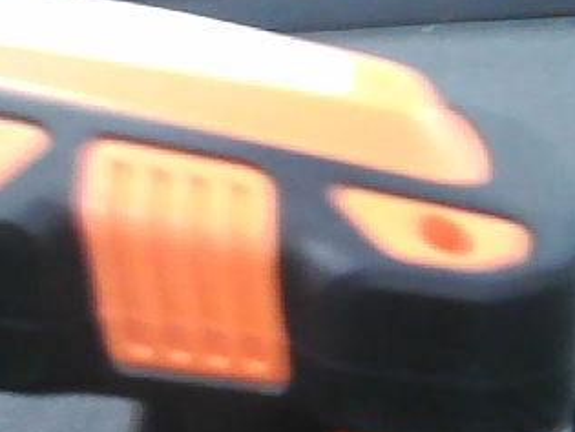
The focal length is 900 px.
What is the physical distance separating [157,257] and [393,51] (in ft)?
1.995

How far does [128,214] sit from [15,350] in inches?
0.82

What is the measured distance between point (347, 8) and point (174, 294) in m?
0.670

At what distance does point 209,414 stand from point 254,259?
0.019 meters

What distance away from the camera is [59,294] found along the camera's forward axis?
98 mm

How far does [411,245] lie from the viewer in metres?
0.106

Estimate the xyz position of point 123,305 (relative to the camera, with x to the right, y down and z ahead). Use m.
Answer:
(-0.018, 0.010, 0.100)

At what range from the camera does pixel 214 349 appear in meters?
0.104

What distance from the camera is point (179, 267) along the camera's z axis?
99mm

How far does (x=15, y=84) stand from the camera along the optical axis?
0.343ft

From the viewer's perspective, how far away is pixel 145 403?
0.106 metres

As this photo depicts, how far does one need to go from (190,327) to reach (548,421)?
0.143ft

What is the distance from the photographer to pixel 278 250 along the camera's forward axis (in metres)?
0.100

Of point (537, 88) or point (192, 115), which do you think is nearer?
point (192, 115)

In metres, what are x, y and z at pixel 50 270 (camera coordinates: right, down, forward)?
(-0.025, 0.006, 0.096)

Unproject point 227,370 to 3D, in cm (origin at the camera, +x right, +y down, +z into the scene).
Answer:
(-0.7, 1.8, 10.3)

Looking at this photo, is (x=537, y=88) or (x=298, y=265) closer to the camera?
(x=298, y=265)

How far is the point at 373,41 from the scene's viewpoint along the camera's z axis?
28.00 inches

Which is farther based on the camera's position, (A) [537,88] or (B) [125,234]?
(A) [537,88]

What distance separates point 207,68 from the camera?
113mm
